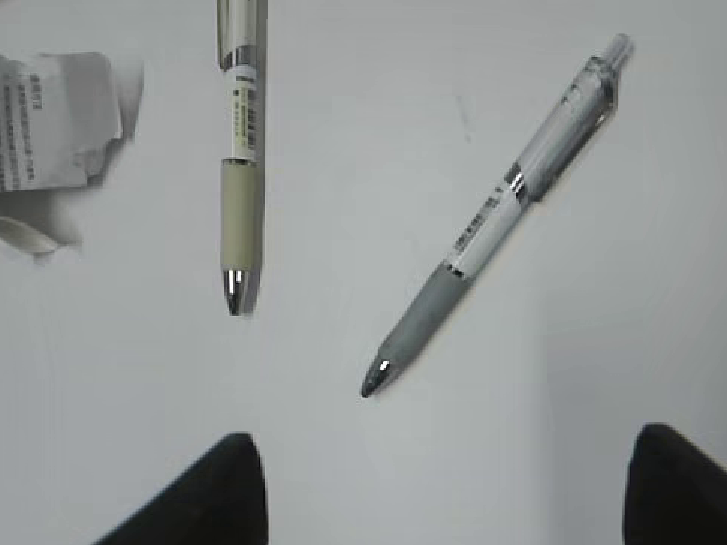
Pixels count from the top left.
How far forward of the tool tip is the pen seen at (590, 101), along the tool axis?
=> 0.142 meters
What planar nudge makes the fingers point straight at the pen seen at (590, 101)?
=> right: 0.048 meters, up: 0.043 meters
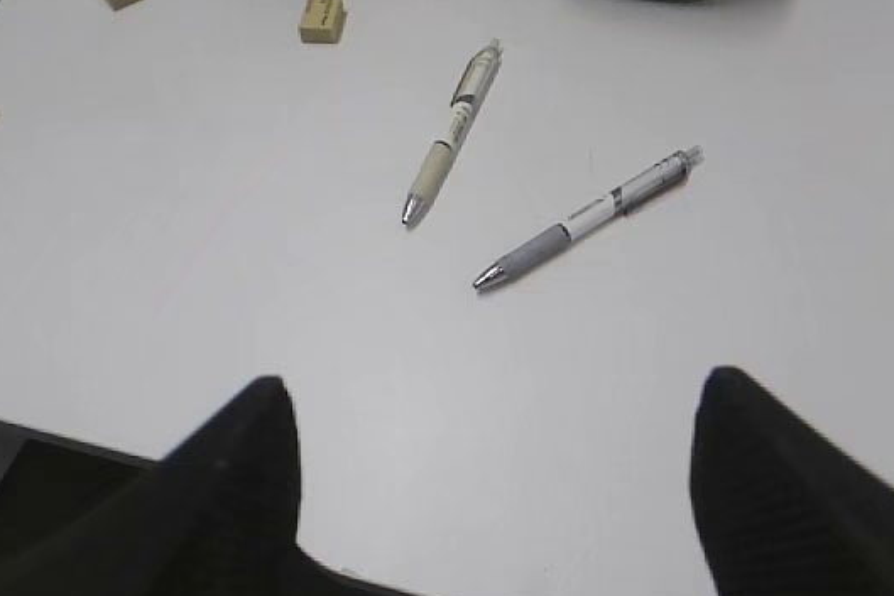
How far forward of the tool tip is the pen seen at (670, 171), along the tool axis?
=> 0.302 meters
